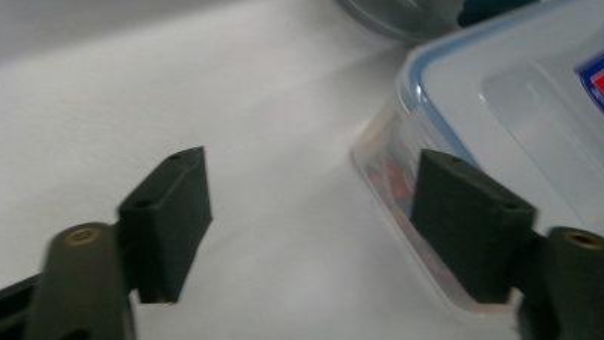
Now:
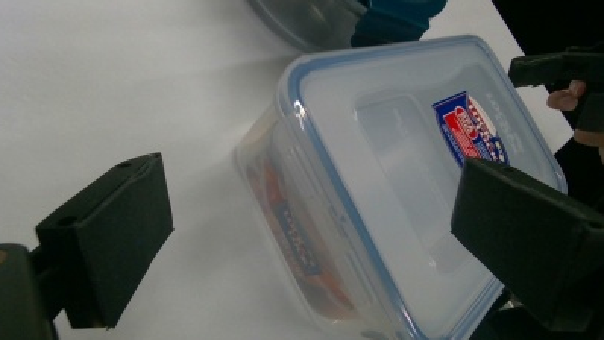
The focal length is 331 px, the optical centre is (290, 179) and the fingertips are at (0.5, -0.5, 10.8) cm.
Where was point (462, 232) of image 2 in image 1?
out of view
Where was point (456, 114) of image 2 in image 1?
out of view
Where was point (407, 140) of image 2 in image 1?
[549, 115]
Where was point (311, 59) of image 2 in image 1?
[428, 50]
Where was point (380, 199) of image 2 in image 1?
[525, 181]
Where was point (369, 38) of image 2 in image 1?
[481, 12]
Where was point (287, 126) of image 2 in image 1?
[414, 121]
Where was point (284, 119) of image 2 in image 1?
[409, 114]
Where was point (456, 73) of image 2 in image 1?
[598, 26]
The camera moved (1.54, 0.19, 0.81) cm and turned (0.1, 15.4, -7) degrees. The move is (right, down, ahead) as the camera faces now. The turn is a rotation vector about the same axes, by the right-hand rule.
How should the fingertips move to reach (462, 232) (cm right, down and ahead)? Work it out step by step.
Same point in image 1: out of view, so can't triangulate
Depth ≈ 9.2 cm
Right of the camera = (x - centre x) · depth / focal length = (462 - 290) · 9.2 / 331 = 4.8 cm
Down from the camera = (y - centre y) · depth / focal length = (232 - 179) · 9.2 / 331 = 1.5 cm
From the fingertips = (right, down, depth) - fingertips = (4.8, 1.5, 9.2) - (0.5, -0.5, 10.8) = (4.3, 2.0, -1.6) cm
Between the fingers? maybe
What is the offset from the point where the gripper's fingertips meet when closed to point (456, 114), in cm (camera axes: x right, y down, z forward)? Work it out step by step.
Same point in image 1: out of view, so can't triangulate
Depth ≈ 17.7 cm
Right of the camera = (x - centre x) · depth / focal length = (456 - 290) · 17.7 / 331 = 8.9 cm
Down from the camera = (y - centre y) · depth / focal length = (114 - 179) · 17.7 / 331 = -3.5 cm
From the fingertips = (right, down, depth) - fingertips = (8.9, -3.5, 17.7) - (0.5, -0.5, 10.8) = (8.4, -3.0, 6.9) cm
Between the fingers? no
